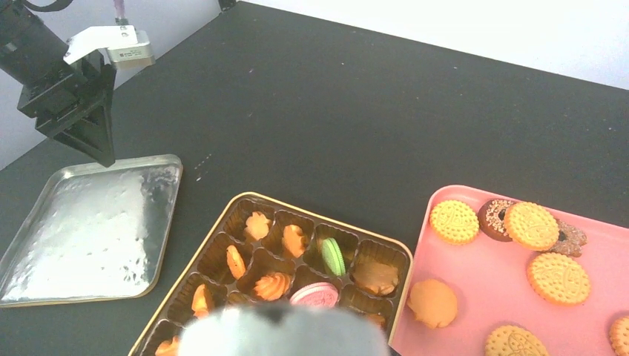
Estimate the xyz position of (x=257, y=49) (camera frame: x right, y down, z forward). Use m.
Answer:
(-0.096, -0.235, 0.580)

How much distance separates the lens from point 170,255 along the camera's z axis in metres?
0.35

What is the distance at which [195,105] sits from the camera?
1.649 ft

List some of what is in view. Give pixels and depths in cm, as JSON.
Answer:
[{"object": "pink tray", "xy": [482, 282], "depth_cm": 29.7}]

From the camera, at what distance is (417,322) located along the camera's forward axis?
11.09 inches

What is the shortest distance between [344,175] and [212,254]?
17.8 centimetres

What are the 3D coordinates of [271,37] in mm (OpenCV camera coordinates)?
(-74, -265, 599)

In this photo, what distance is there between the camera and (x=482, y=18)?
48.1 centimetres

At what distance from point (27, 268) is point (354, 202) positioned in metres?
0.38

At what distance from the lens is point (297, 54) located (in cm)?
55.6

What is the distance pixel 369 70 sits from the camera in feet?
1.67

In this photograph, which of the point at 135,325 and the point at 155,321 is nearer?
the point at 155,321

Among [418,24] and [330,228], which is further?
[418,24]

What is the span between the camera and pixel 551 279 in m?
0.28

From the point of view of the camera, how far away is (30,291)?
340 millimetres

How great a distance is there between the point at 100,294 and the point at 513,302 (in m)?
0.40

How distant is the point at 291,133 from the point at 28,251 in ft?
1.13

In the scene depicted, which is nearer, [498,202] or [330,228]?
[330,228]
